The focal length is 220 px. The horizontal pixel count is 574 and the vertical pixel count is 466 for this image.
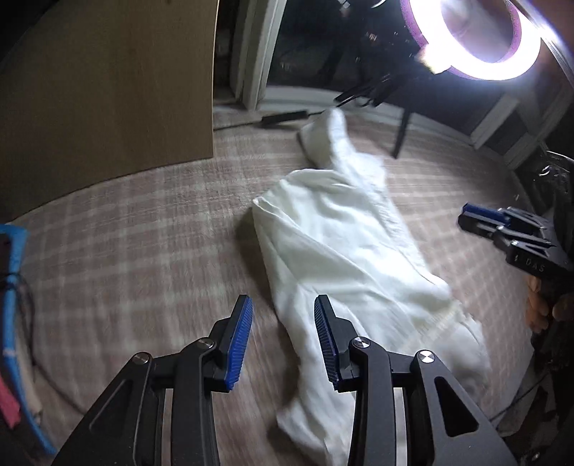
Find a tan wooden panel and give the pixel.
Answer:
[108, 90]

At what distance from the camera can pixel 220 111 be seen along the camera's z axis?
0.284m

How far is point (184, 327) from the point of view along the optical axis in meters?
0.167

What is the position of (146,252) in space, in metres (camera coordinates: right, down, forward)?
(-0.135, 0.010, 0.184)

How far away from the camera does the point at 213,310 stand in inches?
7.05

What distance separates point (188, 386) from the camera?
5.2 centimetres

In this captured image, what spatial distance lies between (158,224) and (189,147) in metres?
0.097

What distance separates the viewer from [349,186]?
0.229 metres

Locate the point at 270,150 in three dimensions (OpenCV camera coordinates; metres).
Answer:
(-0.020, -0.120, 0.271)

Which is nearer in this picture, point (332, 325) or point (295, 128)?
point (332, 325)

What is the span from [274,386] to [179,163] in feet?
0.851

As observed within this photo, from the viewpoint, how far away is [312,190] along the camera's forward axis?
229mm

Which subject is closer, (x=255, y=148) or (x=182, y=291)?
(x=182, y=291)

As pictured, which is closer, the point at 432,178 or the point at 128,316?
the point at 128,316

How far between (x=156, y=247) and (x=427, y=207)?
377mm

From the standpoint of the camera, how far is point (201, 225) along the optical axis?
20.9 cm

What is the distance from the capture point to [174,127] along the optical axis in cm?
19.3

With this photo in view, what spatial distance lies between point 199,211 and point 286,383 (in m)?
0.186

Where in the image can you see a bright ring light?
(477, 36)
